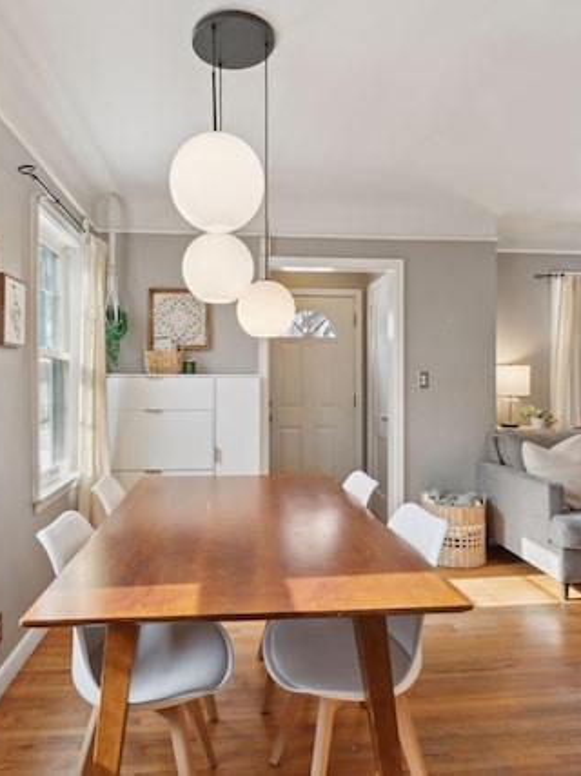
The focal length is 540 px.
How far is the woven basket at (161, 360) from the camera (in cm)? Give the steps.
Opposite edges: (144, 362), (183, 362)
True span ≈ 26.2 cm
Span in pixels = 183 - 144 = 39 px
Distance from the camera = focal length * true span / span in pixels = 540 * 26.2 / 39 = 362.8 cm
